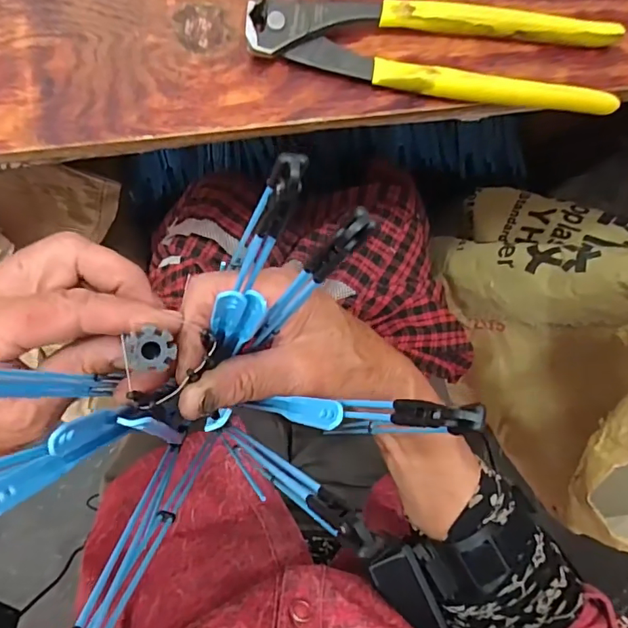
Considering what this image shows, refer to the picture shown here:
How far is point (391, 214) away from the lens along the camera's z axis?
1.692 feet

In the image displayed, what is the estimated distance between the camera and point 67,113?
0.894ft

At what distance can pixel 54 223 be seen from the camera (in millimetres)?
601

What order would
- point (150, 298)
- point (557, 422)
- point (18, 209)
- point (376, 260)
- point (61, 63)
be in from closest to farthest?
1. point (150, 298)
2. point (61, 63)
3. point (376, 260)
4. point (18, 209)
5. point (557, 422)

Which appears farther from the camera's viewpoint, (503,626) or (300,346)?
(503,626)

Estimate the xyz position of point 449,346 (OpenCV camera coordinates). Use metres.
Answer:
(0.133, 0.033, 0.491)

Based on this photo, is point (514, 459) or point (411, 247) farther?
point (514, 459)

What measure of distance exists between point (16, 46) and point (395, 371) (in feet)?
0.90

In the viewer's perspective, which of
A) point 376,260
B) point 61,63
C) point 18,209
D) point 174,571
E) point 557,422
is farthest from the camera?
point 557,422

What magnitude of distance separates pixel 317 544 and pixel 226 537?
0.07 metres

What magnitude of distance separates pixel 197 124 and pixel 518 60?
0.606 feet

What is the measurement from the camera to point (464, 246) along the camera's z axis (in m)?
0.71

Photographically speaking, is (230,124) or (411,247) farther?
(411,247)

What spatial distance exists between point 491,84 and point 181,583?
1.261 ft

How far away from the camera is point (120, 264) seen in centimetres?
22.6

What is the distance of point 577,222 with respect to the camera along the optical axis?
0.72 m

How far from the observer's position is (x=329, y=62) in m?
0.28

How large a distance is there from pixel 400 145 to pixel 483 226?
21.0 centimetres

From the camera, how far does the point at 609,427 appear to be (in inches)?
16.04

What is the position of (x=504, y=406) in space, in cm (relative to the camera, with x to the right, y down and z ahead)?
(29.9, 14.6, 78.1)

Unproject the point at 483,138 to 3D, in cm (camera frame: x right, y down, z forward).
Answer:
(28.6, -29.4, 85.9)

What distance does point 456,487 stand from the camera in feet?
0.94

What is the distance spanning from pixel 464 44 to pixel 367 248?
22.8cm
